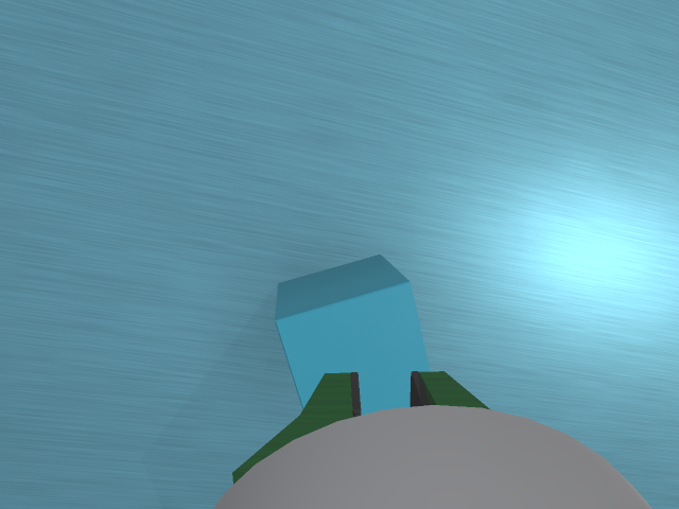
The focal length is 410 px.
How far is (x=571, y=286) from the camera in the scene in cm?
18.0

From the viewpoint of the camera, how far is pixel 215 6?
0.465 feet

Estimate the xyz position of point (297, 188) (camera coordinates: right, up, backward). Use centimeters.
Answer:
(-1.6, 2.5, -15.7)

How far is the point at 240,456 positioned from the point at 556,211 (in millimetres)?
171

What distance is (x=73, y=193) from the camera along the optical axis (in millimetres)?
148

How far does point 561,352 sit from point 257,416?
0.14 meters

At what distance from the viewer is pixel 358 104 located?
0.15 meters

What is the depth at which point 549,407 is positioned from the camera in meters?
0.19

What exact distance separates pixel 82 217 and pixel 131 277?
27 millimetres

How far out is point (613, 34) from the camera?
16.0 cm

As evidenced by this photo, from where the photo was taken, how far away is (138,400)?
0.17m

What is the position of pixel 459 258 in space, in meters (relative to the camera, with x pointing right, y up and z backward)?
(0.051, -0.001, -0.171)

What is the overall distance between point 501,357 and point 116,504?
177 millimetres

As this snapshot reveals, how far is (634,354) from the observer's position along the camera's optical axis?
19.1 centimetres
